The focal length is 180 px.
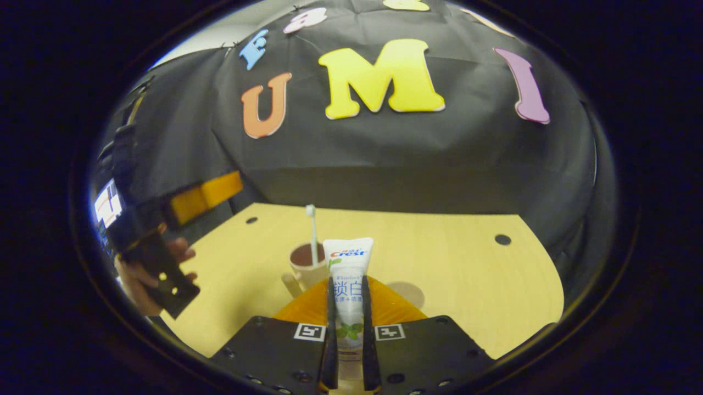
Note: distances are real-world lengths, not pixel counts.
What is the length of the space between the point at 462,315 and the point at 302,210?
58.3cm

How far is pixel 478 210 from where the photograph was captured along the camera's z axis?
1.436ft

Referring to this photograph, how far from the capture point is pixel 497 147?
1.053 feet

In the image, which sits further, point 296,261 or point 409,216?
point 409,216

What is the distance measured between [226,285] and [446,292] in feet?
1.540

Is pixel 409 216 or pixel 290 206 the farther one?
pixel 290 206

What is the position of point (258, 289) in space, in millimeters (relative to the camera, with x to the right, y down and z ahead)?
(-196, 207, 286)

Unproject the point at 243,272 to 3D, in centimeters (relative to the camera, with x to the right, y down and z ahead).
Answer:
(-26.3, 19.1, 32.9)

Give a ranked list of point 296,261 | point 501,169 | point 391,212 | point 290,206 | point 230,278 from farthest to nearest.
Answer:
1. point 290,206
2. point 391,212
3. point 501,169
4. point 230,278
5. point 296,261

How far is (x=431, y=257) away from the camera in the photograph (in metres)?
0.336

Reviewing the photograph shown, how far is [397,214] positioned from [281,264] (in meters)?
0.364

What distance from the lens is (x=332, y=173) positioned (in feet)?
1.734

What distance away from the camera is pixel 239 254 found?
1.294ft

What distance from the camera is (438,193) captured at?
45.5cm

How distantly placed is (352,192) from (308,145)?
0.219 metres

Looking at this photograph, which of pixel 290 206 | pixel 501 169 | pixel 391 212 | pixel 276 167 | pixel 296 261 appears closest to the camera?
pixel 296 261

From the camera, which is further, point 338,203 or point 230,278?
point 338,203

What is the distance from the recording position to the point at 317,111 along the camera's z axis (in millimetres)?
471

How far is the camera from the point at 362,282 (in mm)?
126

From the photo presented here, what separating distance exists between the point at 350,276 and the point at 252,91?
0.847 m

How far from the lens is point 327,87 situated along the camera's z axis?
0.430 metres

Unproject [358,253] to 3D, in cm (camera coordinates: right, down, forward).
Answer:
(0.6, 5.5, 16.4)

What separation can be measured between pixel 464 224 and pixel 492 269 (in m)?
0.186
